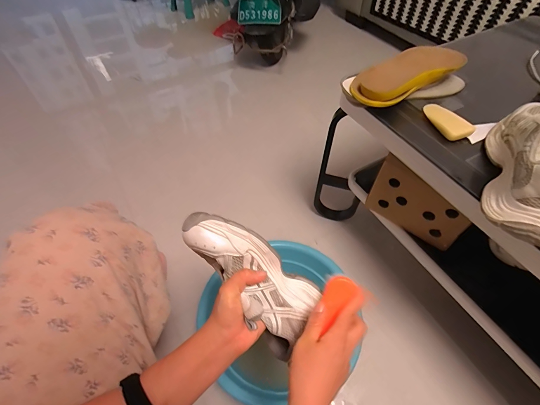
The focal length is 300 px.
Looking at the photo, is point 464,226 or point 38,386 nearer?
point 38,386

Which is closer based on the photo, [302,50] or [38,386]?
[38,386]

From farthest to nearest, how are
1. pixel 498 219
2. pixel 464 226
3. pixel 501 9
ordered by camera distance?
1. pixel 501 9
2. pixel 464 226
3. pixel 498 219

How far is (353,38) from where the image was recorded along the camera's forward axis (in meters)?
1.675

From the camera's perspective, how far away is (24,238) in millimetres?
318

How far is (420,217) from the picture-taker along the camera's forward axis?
24.57 inches

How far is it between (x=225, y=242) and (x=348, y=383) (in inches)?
20.68

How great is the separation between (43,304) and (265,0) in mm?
1265

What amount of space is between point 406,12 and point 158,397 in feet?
5.713

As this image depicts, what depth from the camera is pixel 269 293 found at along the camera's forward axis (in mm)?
389

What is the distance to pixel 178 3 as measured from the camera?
5.978 ft

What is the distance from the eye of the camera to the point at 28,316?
29.7 cm

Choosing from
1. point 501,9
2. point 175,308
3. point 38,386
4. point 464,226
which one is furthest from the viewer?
point 501,9

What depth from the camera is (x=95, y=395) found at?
0.330 meters

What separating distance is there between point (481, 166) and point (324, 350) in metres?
0.375

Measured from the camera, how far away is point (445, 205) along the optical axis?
57.3cm

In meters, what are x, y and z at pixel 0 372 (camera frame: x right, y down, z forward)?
(-0.264, 0.166, 0.288)

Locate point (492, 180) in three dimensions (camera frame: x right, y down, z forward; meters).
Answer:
(0.319, -0.032, 0.424)

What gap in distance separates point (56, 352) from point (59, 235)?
120 millimetres

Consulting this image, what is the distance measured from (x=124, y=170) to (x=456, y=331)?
1949mm

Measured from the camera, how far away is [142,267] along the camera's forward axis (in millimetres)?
405

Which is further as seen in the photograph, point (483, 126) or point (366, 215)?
point (366, 215)

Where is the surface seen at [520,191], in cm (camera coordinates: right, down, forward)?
(30.1, -1.2, 35.6)
